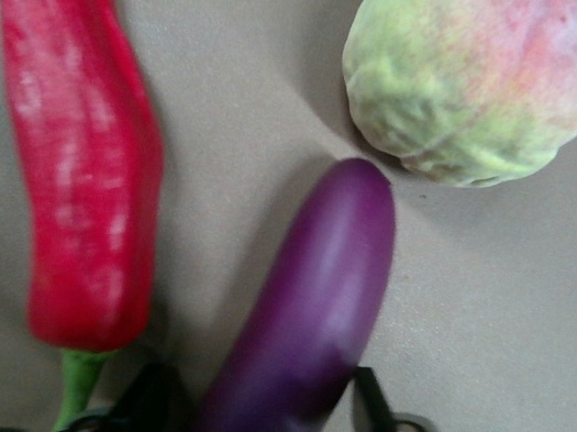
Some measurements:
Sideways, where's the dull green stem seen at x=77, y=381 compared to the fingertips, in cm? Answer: Something like 5.2 cm to the left.
